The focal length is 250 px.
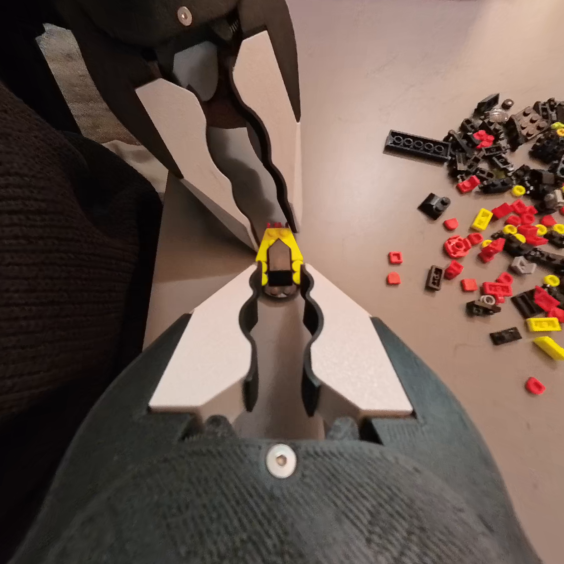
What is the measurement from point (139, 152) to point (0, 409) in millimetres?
273

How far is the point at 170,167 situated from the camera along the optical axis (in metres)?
0.133

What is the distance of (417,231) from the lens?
18.3 cm

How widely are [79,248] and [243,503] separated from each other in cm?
14.0

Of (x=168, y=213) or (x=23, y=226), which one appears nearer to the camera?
(x=23, y=226)

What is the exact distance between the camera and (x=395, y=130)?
0.204 metres

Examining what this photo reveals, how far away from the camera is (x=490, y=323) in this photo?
162 mm

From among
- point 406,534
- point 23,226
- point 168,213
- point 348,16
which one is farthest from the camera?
point 348,16

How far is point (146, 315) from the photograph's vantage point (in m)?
0.170

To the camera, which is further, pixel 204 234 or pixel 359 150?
pixel 359 150

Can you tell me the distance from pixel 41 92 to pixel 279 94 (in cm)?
28.7

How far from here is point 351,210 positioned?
0.619ft

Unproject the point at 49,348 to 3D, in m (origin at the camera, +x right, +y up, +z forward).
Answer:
(-0.105, -0.030, 0.113)

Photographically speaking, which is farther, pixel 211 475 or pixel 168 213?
pixel 168 213

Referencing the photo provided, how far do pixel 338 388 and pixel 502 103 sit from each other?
288 millimetres

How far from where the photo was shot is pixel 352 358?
0.076 m

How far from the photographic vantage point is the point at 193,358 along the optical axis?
0.076m

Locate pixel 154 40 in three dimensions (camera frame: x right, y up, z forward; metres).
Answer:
(-0.055, 0.103, 0.110)

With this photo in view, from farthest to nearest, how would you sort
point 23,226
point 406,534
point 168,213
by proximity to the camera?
point 168,213
point 23,226
point 406,534

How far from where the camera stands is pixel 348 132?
0.690ft

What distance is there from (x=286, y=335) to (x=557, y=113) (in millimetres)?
286

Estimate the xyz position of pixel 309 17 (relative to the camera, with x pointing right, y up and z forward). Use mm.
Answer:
(28, 259, 253)

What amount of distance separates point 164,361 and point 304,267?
0.076 m
